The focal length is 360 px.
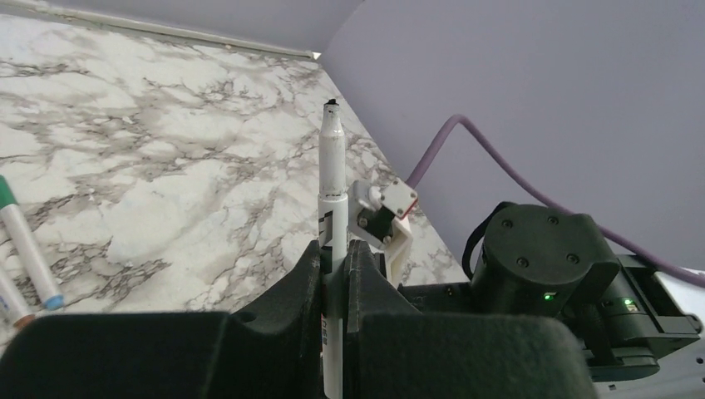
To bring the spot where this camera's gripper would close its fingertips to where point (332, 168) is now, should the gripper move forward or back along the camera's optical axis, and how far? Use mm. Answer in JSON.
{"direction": "back", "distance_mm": 38}

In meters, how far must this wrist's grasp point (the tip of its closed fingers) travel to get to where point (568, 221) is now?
0.143

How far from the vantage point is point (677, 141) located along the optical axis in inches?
23.31

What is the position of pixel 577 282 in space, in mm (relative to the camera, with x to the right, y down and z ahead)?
(116, 41, 187)

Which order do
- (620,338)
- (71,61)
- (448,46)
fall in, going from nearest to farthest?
(620,338)
(71,61)
(448,46)

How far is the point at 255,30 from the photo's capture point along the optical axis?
696 mm

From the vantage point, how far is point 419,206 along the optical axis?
81.3cm

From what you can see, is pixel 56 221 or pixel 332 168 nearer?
pixel 332 168

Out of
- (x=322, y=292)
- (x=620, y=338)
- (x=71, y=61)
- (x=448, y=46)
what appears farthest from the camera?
(x=448, y=46)

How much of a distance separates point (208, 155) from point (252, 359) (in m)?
0.477

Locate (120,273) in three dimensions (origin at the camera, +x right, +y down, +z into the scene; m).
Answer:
(-0.215, 0.063, 0.327)

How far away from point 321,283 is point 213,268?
13.11 inches

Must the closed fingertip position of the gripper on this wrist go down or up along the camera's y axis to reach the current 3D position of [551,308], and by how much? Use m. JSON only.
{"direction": "down", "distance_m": 0.041}

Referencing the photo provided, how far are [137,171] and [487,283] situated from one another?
373mm

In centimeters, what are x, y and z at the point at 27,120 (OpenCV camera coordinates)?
(-31.5, -8.0, 34.2)

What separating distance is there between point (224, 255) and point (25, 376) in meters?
0.401

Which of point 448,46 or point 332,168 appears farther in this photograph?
point 448,46

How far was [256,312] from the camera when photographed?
75mm

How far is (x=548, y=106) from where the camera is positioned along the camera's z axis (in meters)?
0.677

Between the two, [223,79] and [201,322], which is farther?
[223,79]

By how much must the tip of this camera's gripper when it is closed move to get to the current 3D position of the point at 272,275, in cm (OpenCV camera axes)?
(-9.5, 6.9, 29.1)

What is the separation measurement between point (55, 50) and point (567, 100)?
77.3cm

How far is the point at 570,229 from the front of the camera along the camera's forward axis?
0.669ft

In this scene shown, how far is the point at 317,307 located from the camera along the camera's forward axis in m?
0.080

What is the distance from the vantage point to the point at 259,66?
67.0 cm

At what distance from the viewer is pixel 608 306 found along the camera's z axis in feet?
0.777

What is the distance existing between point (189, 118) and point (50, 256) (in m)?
0.246
